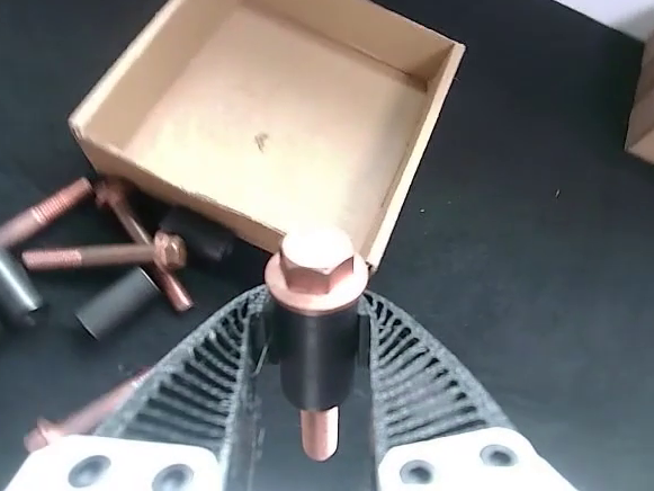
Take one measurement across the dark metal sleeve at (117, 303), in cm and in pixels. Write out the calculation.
Real size ≈ 1.9 cm
Endpoints: (106, 288), (129, 319)
Size in the image = √((129 - 106)² + (319 - 288)²) = 39 px
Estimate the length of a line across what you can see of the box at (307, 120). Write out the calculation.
Real size ≈ 16.3 cm
Endpoints: (135, 39), (414, 171)
Size in the image = √((414 - 135)² + (171 - 39)²) = 309 px
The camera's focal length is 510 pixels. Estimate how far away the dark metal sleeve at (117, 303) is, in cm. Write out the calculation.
Distance = focal length · real size / size in the image = 510 · 1.9 / 39 = 24.8 cm
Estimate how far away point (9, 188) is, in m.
0.279
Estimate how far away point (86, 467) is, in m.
0.073
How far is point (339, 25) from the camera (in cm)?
34.2
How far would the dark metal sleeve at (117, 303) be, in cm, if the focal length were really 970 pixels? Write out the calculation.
Distance = focal length · real size / size in the image = 970 · 1.9 / 39 = 47.3 cm
